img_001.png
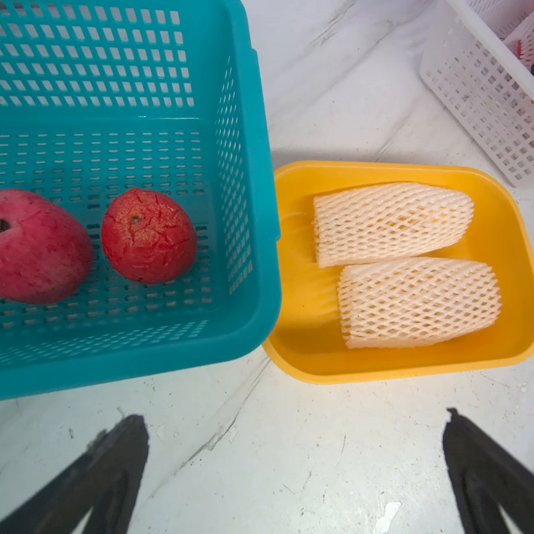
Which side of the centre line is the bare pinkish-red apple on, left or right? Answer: left
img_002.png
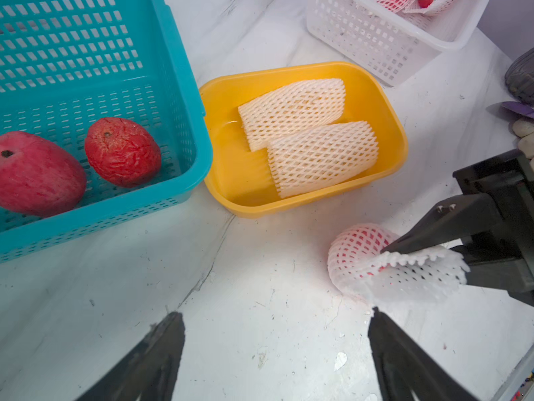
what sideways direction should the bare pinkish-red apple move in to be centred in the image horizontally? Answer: right
